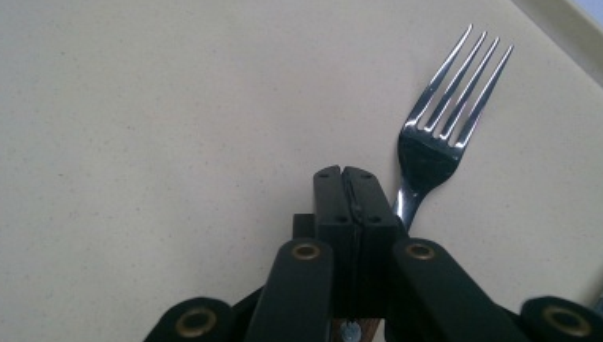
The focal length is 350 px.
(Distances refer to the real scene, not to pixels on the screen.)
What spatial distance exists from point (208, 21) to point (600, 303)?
6.73 inches

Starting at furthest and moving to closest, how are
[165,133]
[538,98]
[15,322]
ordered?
[538,98] > [165,133] > [15,322]

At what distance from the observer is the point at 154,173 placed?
11.4 centimetres

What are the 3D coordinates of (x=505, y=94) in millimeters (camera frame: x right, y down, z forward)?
(85, -32, 140)

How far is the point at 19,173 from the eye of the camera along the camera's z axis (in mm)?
110

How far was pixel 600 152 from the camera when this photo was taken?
0.435 ft

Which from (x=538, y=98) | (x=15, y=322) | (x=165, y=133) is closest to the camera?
(x=15, y=322)

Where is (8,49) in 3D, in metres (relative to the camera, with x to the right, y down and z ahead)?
(-0.106, -0.044, 0.128)

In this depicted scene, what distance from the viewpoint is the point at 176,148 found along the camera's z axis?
0.388 ft

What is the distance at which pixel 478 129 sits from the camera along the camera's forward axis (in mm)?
132

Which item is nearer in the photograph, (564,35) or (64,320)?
(64,320)

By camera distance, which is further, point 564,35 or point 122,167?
point 564,35

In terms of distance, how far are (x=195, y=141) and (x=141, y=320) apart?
57mm

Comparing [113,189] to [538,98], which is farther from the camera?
[538,98]

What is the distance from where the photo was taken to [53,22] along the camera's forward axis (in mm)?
134

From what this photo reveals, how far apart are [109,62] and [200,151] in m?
0.051

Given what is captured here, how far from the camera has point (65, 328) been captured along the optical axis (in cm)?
9.4

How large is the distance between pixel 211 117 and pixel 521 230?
0.381ft

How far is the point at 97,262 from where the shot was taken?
0.102m

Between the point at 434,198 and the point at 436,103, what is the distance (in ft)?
0.131

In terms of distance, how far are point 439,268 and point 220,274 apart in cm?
6.5

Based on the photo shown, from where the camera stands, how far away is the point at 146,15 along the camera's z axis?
0.460ft

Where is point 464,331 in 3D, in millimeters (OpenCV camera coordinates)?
(24, 23, 49)
